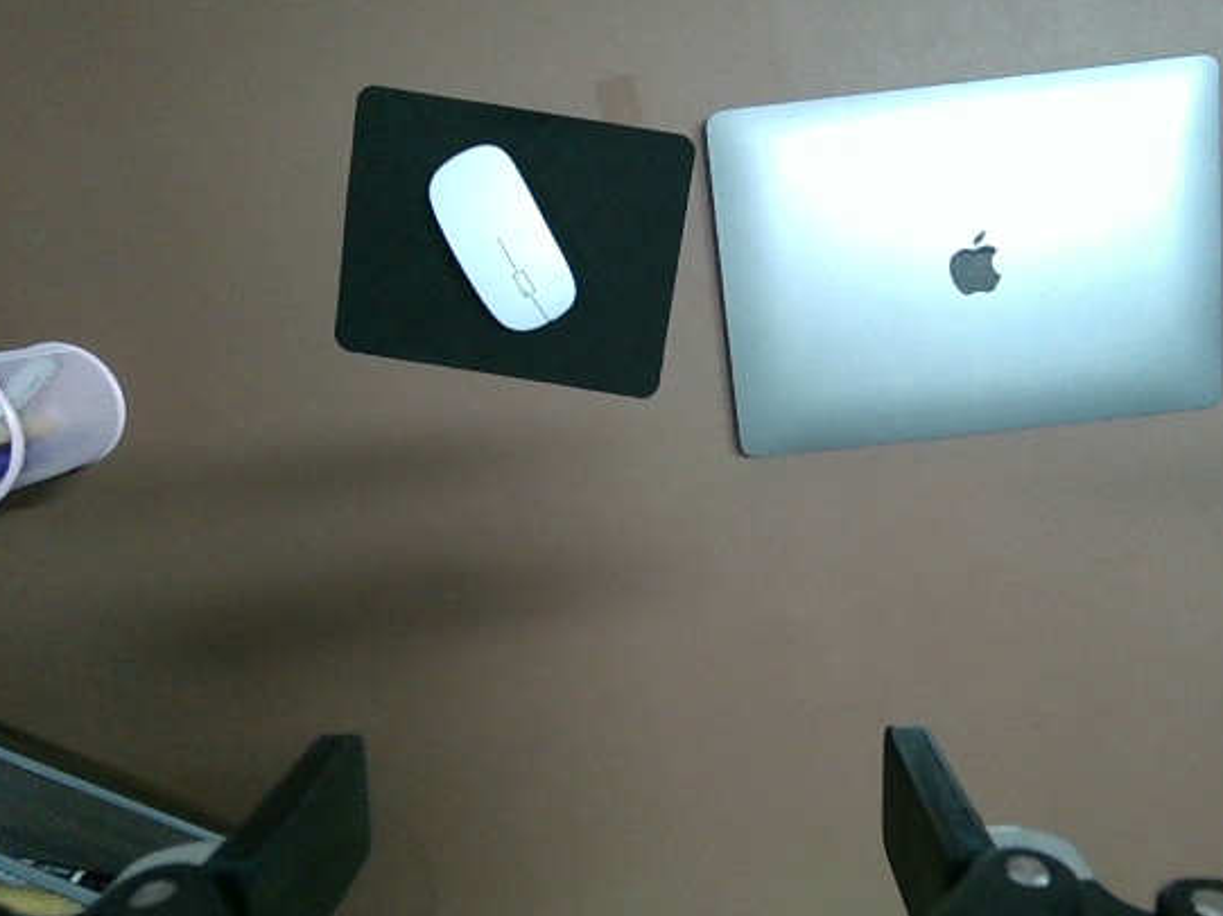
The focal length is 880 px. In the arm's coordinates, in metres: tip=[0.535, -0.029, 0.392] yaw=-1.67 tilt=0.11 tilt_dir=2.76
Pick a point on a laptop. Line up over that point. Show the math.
Laptop: pixel (977, 256)
Spot straight below the gripper: (687, 397)
Offset right in the picture ≈ 0.179 m
Offset up in the picture ≈ 0.084 m
Picture right, in the arm's axes = (cos(yaw), sin(yaw)) = (cos(-1.67), sin(-1.67)) = (-0.099, -0.995)
Picture up, in the arm's axes = (-sin(yaw), cos(yaw)) = (0.995, -0.099)
Move = offset right × picture right + offset up × picture up = 0.179 × (-0.099, -0.995) + 0.084 × (0.995, -0.099) = (0.066, -0.186) m
New position = tip + move = (0.535, -0.029) + (0.066, -0.186) = (0.601, -0.215) m
Distance to move = √(0.066² + (-0.186)²) = 0.197 m
Lined up already (within 0.02 m)? 0.197 ≥ 0.02, so no
